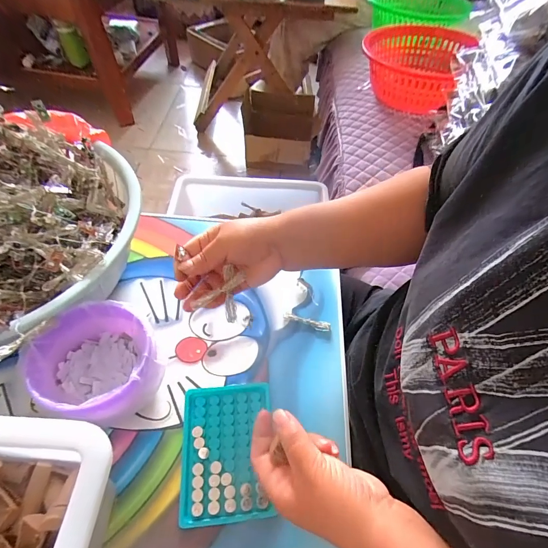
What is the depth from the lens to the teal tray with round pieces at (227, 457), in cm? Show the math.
Opposite edges: (227, 385), (227, 524)
True span parallel to the image plane ≈ 14.8 cm
Apparent span = 524 - 385 = 139 px
Focal length ≈ 320 px
Depth = focal length × true span / apparent span = 320 × 14.8 / 139 = 34.1 cm
